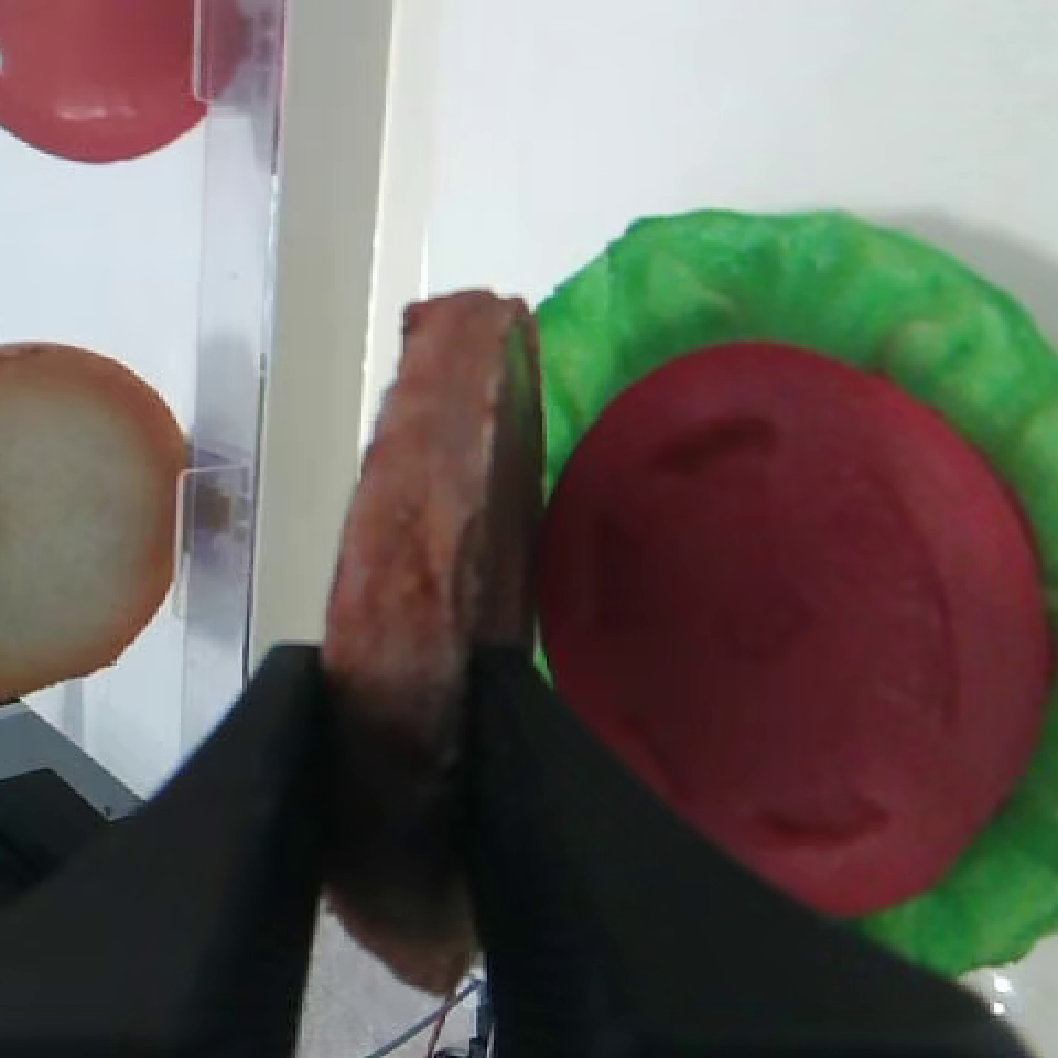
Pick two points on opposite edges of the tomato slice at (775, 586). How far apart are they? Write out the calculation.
Real size ≈ 7.7 cm
Opposite edges: (589, 434), (1015, 783)
Size in the image = sqrt((1015 - 589)^2 + (783 - 434)^2) = 551 px
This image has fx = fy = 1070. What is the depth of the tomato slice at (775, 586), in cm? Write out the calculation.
Distance from the camera = focal length * real size / size in the image = 1070 * 7.7 / 551 = 15.0 cm
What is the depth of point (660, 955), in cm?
6.2
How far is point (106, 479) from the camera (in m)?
0.285
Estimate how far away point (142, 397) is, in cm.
29.0
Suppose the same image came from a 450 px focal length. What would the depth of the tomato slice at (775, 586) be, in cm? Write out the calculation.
Distance from the camera = focal length * real size / size in the image = 450 * 7.7 / 551 = 6.3 cm
